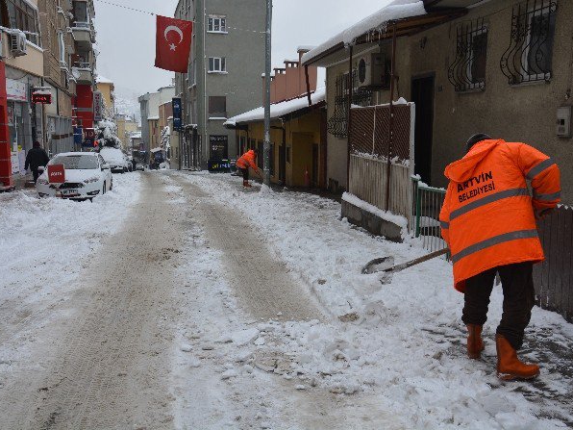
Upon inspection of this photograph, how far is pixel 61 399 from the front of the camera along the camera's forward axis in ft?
11.6

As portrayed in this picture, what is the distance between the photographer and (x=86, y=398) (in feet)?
11.7

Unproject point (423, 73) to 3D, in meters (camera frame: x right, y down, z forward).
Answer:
(2.74, -2.83, 10.39)

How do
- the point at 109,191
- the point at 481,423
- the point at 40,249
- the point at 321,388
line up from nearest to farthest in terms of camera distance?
the point at 481,423 → the point at 321,388 → the point at 40,249 → the point at 109,191

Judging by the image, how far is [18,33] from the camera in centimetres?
1681

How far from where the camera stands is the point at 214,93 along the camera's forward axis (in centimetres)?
4082

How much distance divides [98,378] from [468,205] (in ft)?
10.0

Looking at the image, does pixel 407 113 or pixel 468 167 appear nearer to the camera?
pixel 468 167

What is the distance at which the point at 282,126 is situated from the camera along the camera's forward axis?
21812 mm

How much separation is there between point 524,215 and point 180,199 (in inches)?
500

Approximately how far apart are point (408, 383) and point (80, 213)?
9.66m

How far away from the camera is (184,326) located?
4903 millimetres

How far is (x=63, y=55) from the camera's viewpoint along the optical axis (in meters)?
31.8

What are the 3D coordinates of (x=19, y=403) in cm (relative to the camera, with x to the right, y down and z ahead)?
(-179, 126, 347)

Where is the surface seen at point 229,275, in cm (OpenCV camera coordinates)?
(-75, 79, 677)

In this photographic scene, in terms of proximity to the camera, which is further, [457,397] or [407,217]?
[407,217]

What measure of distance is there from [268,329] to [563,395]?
7.92 ft

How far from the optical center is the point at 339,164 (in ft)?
53.7

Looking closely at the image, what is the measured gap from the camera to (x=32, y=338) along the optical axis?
4.59 m

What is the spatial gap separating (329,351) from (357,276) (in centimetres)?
206

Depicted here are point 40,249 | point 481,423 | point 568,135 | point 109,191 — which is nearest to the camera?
point 481,423

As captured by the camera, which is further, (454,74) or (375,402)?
(454,74)

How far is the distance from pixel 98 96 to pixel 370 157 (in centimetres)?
4690
